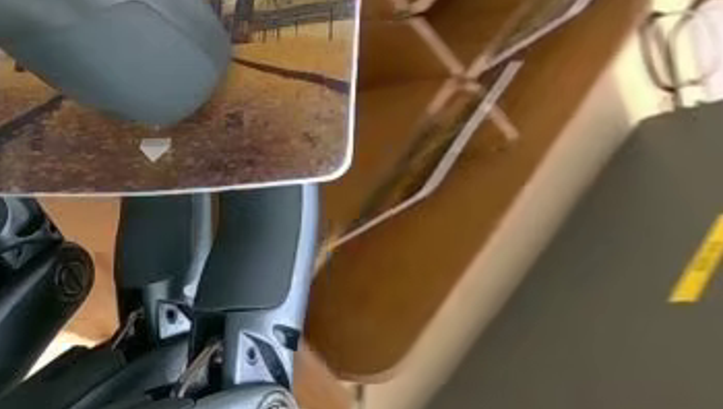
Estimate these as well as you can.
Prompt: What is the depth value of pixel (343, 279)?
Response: 10.5 in

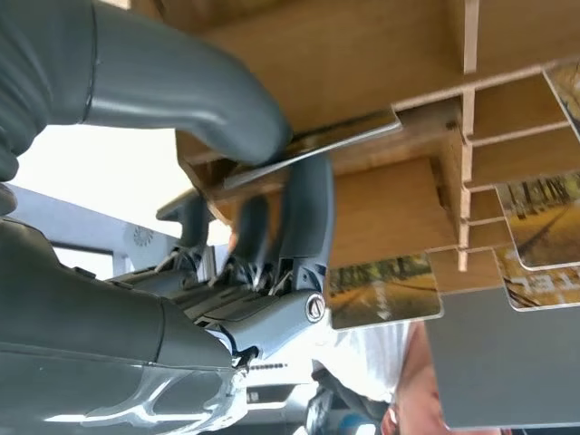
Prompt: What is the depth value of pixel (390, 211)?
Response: 8.5 in

